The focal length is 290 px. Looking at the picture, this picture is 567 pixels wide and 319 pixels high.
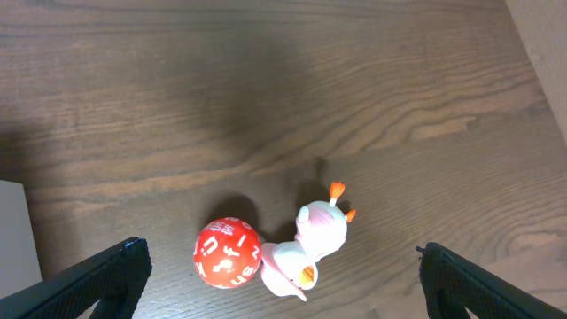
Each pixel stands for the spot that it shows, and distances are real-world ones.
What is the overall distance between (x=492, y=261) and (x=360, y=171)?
218 mm

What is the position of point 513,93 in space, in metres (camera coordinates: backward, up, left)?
(-0.451, 0.103, -0.369)

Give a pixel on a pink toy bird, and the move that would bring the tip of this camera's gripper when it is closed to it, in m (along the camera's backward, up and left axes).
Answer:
[309,244], offset (-0.187, -0.049, -0.028)

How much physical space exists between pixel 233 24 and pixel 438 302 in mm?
372

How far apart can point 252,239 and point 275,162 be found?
106mm

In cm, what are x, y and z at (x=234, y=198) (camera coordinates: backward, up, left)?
(-32.1, -4.4, 5.2)

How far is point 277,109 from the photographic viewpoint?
13.99 inches

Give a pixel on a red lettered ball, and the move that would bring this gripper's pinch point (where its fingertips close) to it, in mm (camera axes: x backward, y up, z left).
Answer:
(229, 252), offset (-152, -47, 44)

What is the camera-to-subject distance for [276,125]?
351 mm

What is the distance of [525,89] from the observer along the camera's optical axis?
18.08 inches

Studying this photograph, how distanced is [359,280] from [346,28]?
13.13 inches

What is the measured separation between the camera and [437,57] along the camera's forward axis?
1.419 feet

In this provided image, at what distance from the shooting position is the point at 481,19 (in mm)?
471

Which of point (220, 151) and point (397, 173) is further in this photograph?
point (397, 173)

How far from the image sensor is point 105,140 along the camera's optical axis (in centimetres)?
30.4

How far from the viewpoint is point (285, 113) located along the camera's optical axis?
1.170 ft

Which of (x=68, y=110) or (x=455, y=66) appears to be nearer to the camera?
(x=68, y=110)

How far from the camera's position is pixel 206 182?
318 mm

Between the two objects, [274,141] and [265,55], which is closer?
[274,141]
